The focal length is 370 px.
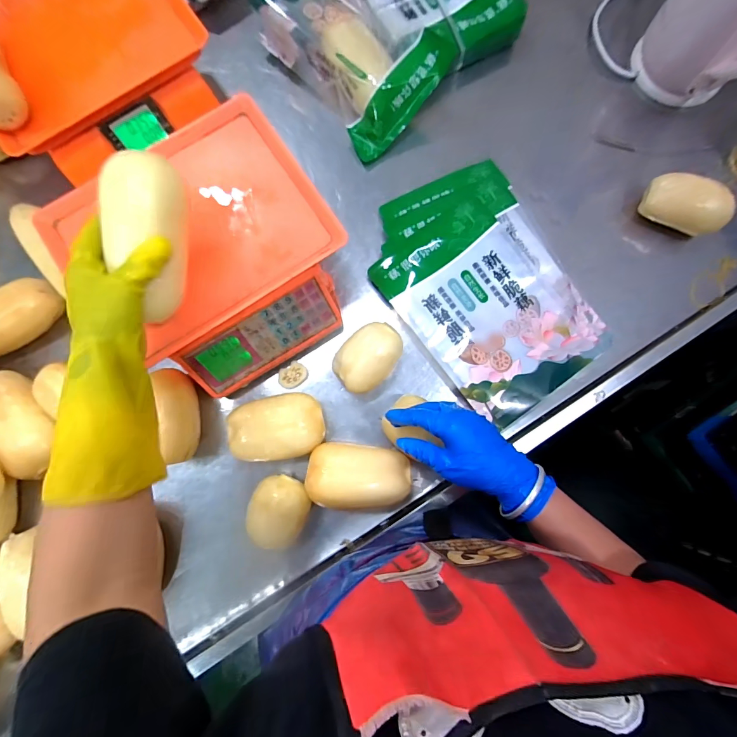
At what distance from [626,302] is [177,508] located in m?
0.691

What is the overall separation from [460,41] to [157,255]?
0.538 meters

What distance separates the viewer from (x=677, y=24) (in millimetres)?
494

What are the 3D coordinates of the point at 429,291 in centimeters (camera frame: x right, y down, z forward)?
(8.7, -10.9, 53.1)

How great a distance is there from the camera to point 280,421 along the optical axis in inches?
18.72

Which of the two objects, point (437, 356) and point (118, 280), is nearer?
point (118, 280)

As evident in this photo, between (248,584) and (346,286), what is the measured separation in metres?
0.431

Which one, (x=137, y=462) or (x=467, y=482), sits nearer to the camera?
(x=137, y=462)

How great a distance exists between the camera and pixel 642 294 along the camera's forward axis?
1.740 feet

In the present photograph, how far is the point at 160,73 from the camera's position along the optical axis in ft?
1.566

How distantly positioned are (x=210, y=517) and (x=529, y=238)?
1.942ft

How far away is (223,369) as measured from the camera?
1.604 ft

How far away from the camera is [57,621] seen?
0.833 feet

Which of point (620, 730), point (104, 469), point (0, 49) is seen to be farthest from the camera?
point (0, 49)

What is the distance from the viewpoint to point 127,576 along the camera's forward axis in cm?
28.8

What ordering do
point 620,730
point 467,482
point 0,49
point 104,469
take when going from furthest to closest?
point 0,49 → point 467,482 → point 104,469 → point 620,730

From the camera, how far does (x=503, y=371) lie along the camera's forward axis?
0.516 metres

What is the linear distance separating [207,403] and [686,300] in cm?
69.4

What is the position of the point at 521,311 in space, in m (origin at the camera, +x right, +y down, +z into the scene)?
(0.216, -0.081, 0.530)

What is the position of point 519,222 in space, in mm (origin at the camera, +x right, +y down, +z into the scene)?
(217, -210, 539)

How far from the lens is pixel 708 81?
1.660 feet

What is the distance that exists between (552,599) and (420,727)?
0.327 feet

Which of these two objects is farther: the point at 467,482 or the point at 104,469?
the point at 467,482
